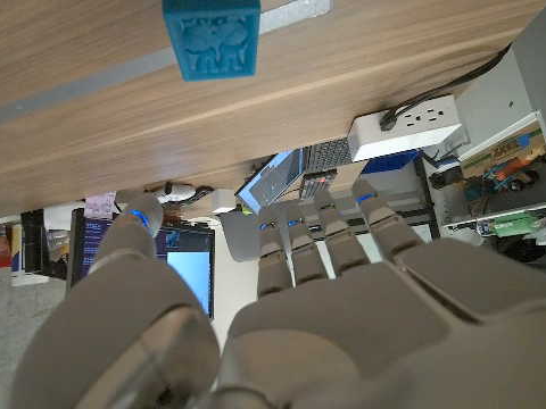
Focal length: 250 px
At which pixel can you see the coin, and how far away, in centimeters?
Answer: Not found.
Where in the image can you see the white power strip?
Answer: <414, 126>
